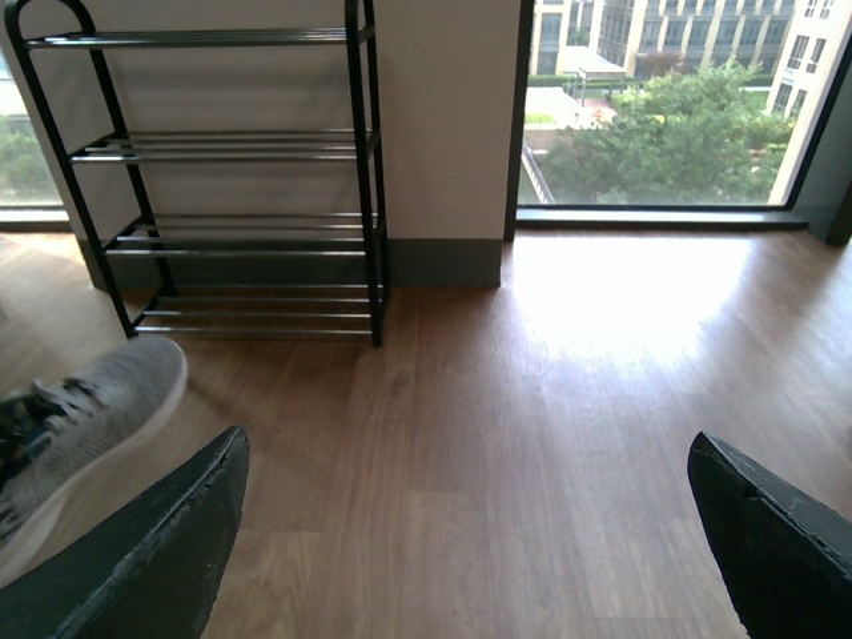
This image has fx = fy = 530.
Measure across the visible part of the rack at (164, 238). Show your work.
Real size ≈ 55.9 cm
Edges: (61, 173), (382, 173)
Size in the image = 382 − 61 = 321 px
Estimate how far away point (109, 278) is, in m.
0.95
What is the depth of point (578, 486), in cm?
71.8
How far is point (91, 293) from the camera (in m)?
1.20
